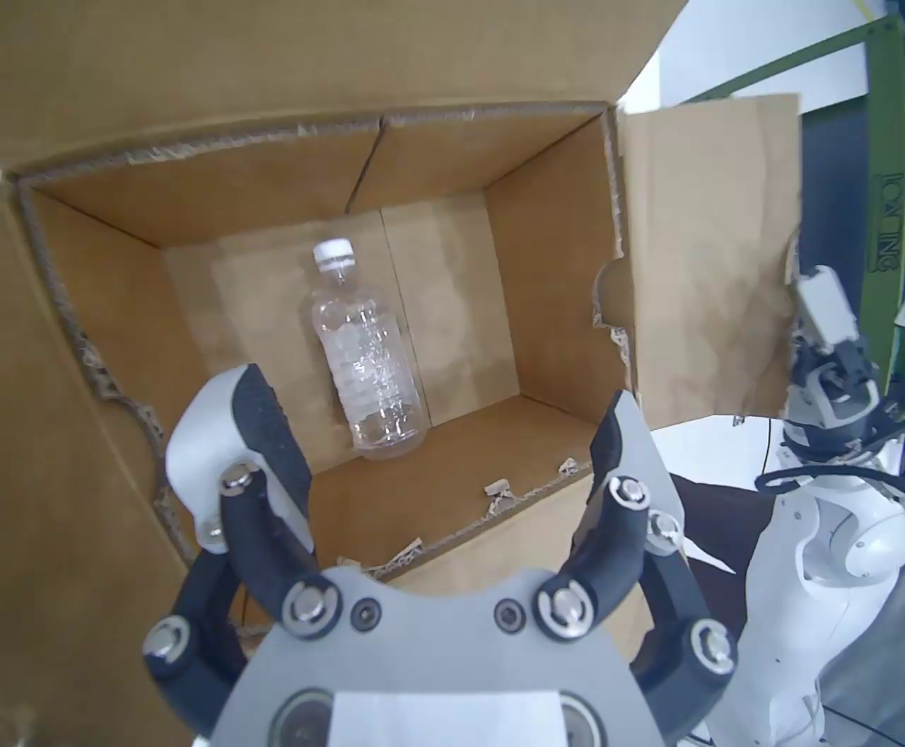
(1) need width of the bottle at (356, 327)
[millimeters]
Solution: 65 mm
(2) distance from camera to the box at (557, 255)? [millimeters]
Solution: 283 mm
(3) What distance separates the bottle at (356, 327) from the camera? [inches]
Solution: 11.3 in
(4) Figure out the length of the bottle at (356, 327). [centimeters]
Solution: 19.3 cm
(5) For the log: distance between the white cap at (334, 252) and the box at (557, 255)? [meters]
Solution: 0.181 m
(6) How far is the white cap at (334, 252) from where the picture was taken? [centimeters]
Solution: 25.4 cm
